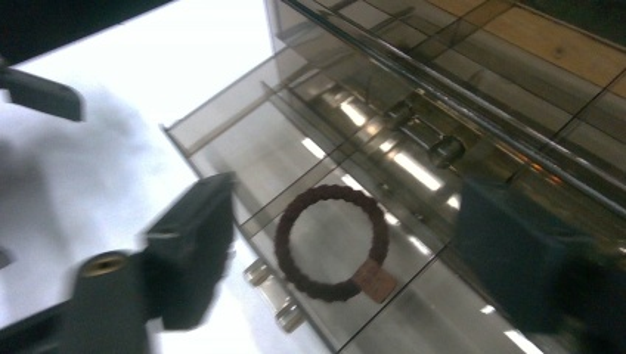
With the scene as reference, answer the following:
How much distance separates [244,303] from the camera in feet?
0.595

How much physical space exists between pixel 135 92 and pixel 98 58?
0.074 meters

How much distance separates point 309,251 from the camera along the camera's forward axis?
19.5 cm

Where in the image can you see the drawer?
[222,139]

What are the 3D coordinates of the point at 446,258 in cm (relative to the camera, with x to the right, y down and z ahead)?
(7.6, 4.7, 18.2)

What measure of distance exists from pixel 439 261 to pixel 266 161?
13.1 cm

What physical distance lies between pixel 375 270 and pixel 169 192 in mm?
153

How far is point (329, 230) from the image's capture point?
20.1 centimetres

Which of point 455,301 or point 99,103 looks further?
point 99,103

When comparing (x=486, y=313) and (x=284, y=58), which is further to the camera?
(x=284, y=58)

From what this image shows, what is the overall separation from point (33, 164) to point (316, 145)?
0.220m

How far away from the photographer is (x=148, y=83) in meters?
0.286

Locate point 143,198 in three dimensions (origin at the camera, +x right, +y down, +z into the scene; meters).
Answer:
(-0.117, 0.015, 0.223)

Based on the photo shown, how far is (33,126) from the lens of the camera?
268mm

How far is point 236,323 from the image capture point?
0.176 meters

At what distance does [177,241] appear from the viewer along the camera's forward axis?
0.064 m

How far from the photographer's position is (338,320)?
0.570 feet
